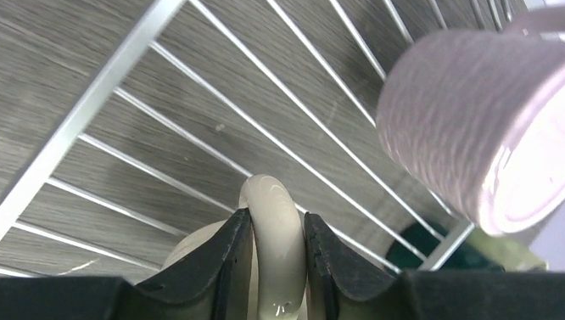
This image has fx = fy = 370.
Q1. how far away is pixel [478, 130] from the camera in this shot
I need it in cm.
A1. ~16.5 centimetres.

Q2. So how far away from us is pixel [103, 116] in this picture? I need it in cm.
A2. ~19.2 centimetres.

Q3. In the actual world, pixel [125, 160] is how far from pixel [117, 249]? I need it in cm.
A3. ~6.3 centimetres.

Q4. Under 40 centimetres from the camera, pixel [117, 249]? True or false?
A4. True.

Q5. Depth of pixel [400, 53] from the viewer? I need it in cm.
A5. ~27.6 centimetres.

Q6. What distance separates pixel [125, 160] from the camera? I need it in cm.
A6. ~20.8 centimetres.

